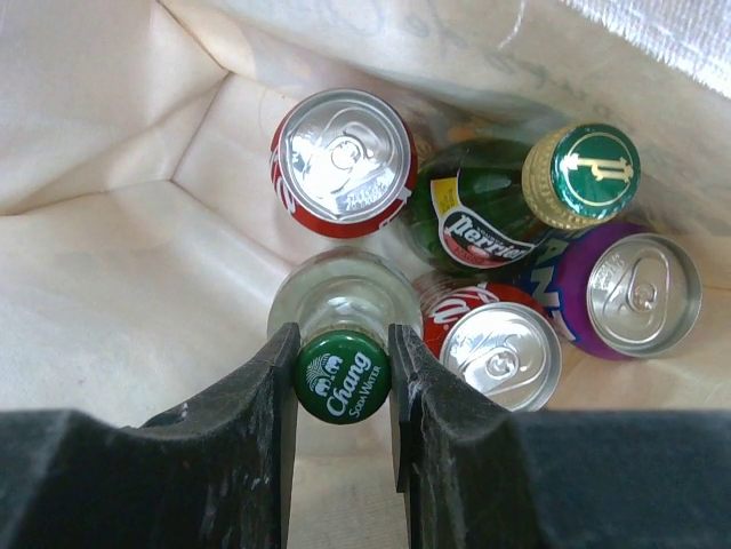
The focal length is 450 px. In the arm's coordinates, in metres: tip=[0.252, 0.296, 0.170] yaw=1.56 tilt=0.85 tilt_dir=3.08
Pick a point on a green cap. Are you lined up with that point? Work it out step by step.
Green cap: at (340, 378)
Going straight down, the gripper lands at: (343, 317)
Offset right in the picture ≈ -0.003 m
Offset up in the picture ≈ -0.002 m
Picture right, in the arm's axes = (cos(yaw), sin(yaw)) = (cos(1.56), sin(1.56)) = (0.011, 1.000)
Picture up, in the arm's axes = (-sin(yaw), cos(yaw)) = (-1.000, 0.011)
Move = offset right × picture right + offset up × picture up = -0.003 × (0.011, 1.000) + (-0.002) × (-1.000, 0.011) = (0.002, -0.003) m
New position = tip + move = (0.252, 0.296) + (0.002, -0.003) = (0.254, 0.293) m
Length of the move = √(0.002² + (-0.003)²) = 0.004 m
Lined up (within 0.02 m)? 0.004 < 0.02, so yes
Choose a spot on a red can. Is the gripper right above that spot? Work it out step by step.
Red can: at (344, 153)
Going straight down, the gripper lands at: (343, 317)
Offset right in the picture ≈ 0.000 m
Offset up in the picture ≈ 0.066 m
Picture right, in the arm's axes = (cos(yaw), sin(yaw)) = (cos(1.56), sin(1.56)) = (0.011, 1.000)
Picture up, in the arm's axes = (-sin(yaw), cos(yaw)) = (-1.000, 0.011)
Move = offset right × picture right + offset up × picture up = 0.000 × (0.011, 1.000) + 0.066 × (-1.000, 0.011) = (-0.066, 0.001) m
New position = tip + move = (0.252, 0.296) + (-0.066, 0.001) = (0.186, 0.297) m
Length of the move = √((-0.066)² + 0.001²) = 0.066 m
Lined up (within 0.02 m)? 0.066 ≥ 0.02, so no
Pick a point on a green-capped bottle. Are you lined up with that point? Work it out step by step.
Green-capped bottle: at (488, 200)
Going straight down, the gripper lands at: (343, 317)
Offset right in the picture ≈ 0.052 m
Offset up in the picture ≈ 0.046 m
Picture right, in the arm's axes = (cos(yaw), sin(yaw)) = (cos(1.56), sin(1.56)) = (0.011, 1.000)
Picture up, in the arm's axes = (-sin(yaw), cos(yaw)) = (-1.000, 0.011)
Move = offset right × picture right + offset up × picture up = 0.052 × (0.011, 1.000) + 0.046 × (-1.000, 0.011) = (-0.045, 0.053) m
New position = tip + move = (0.252, 0.296) + (-0.045, 0.053) = (0.207, 0.349) m
Length of the move = √((-0.045)² + 0.053²) = 0.070 m
Lined up (within 0.02 m)? 0.070 ≥ 0.02, so no
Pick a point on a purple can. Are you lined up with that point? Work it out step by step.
Purple can: at (556, 275)
Going straight down, the gripper lands at: (343, 317)
Offset right in the picture ≈ 0.100 m
Offset up in the picture ≈ 0.016 m
Picture right, in the arm's axes = (cos(yaw), sin(yaw)) = (cos(1.56), sin(1.56)) = (0.011, 1.000)
Picture up, in the arm's axes = (-sin(yaw), cos(yaw)) = (-1.000, 0.011)
Move = offset right × picture right + offset up × picture up = 0.100 × (0.011, 1.000) + 0.016 × (-1.000, 0.011) = (-0.015, 0.100) m
New position = tip + move = (0.252, 0.296) + (-0.015, 0.100) = (0.237, 0.396) m
Length of the move = √((-0.015)² + 0.100²) = 0.101 m
Lined up (within 0.02 m)? 0.101 ≥ 0.02, so no
